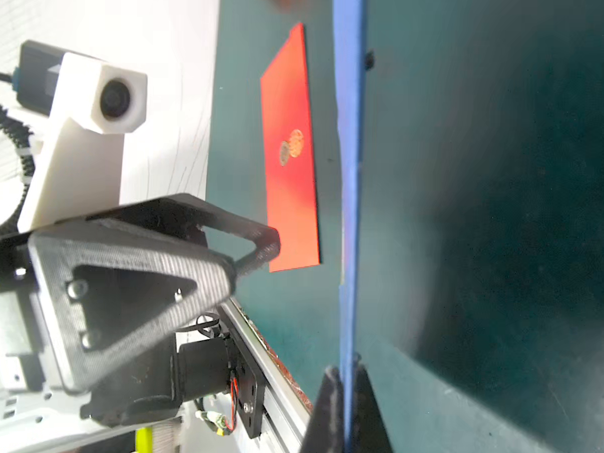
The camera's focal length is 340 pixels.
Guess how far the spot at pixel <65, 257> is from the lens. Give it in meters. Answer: 0.148 m
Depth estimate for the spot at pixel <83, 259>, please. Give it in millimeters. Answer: 149 mm
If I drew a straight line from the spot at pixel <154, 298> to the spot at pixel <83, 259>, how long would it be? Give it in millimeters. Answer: 33 mm
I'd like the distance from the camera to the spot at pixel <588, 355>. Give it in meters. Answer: 0.117 m
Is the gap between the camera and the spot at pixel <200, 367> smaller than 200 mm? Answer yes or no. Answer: no
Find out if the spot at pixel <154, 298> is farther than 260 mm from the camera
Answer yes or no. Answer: no
